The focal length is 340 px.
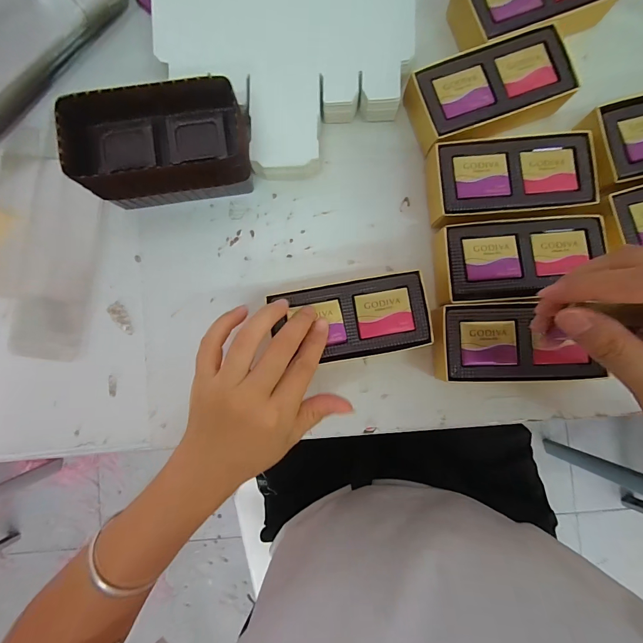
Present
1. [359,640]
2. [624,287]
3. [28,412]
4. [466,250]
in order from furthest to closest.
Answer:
1. [28,412]
2. [466,250]
3. [359,640]
4. [624,287]

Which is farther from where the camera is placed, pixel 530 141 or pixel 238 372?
pixel 530 141

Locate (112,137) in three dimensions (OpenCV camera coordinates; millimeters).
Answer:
(-146, -129, 237)

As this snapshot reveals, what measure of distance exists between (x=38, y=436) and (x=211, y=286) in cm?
18.1

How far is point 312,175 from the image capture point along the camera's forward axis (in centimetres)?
27.8

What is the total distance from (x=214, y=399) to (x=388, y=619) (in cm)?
15.9

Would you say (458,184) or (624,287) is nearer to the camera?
(624,287)

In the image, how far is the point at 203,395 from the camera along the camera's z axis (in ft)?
0.700

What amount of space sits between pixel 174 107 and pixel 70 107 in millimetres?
72

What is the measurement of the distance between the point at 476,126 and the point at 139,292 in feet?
0.951

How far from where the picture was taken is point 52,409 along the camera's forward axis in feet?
0.884

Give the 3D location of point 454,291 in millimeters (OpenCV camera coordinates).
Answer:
(95, -22, 244)

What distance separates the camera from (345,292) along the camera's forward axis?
0.812ft

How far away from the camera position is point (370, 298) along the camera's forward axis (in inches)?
9.70

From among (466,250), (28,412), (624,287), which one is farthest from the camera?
(28,412)

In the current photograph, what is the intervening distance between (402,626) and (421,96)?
34.2cm

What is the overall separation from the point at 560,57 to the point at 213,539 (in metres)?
1.212

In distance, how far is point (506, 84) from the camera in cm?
25.4

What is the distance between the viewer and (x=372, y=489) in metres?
0.365

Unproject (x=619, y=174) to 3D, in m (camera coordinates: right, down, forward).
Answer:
(0.218, -0.107, 0.248)

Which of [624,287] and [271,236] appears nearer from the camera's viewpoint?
[624,287]

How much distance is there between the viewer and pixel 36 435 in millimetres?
272

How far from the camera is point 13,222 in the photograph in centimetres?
27.6
